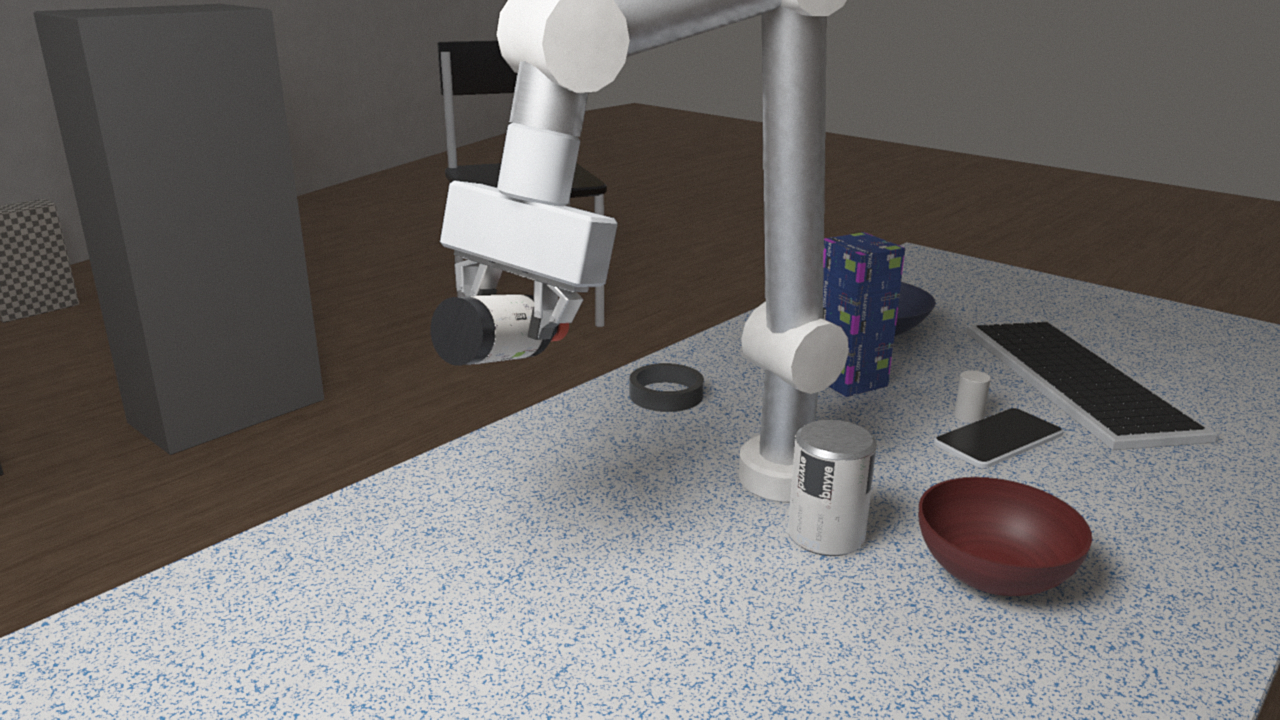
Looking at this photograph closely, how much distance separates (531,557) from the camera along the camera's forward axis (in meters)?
0.896

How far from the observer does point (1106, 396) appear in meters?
1.189

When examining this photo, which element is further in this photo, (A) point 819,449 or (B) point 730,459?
(B) point 730,459

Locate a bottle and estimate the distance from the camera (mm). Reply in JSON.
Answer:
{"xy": [487, 329], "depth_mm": 722}

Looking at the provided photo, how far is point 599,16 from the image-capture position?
2.310ft

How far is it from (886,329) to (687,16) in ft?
1.902

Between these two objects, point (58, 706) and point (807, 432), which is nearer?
point (58, 706)

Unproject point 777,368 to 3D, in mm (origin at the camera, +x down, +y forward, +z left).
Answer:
(8, 940, -134)

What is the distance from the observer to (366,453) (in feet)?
7.655

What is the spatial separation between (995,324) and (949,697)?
793 mm

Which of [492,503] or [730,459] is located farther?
[730,459]

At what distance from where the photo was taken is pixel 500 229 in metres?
0.756

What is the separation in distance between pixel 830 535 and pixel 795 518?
3.7cm

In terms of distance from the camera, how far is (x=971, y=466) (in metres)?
1.061

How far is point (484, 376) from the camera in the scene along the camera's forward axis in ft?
9.017

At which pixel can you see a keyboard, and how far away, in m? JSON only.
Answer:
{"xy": [1090, 387], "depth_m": 1.212}

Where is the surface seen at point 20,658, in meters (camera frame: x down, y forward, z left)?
(0.237, 0.765, 0.493)

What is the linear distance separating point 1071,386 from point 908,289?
318 mm

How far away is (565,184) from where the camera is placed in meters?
0.746
